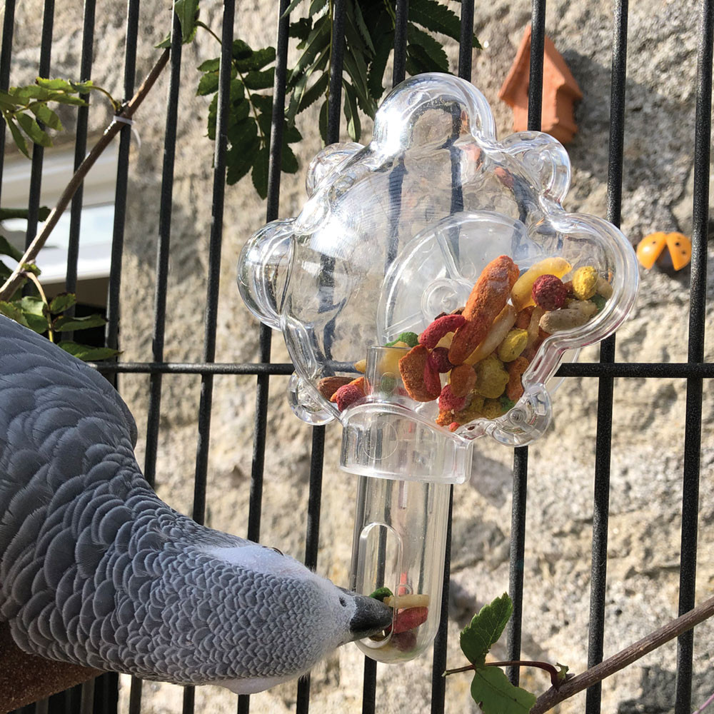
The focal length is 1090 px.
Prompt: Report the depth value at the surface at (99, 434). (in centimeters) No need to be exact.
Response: 32 centimeters

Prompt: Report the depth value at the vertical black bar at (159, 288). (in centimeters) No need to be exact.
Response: 40 centimeters

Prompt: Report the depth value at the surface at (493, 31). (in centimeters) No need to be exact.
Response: 48 centimeters

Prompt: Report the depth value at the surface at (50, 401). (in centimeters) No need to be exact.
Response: 32 centimeters

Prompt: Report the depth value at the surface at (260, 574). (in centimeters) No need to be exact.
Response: 30 centimeters

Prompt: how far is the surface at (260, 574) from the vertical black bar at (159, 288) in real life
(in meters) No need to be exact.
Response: 0.15 meters

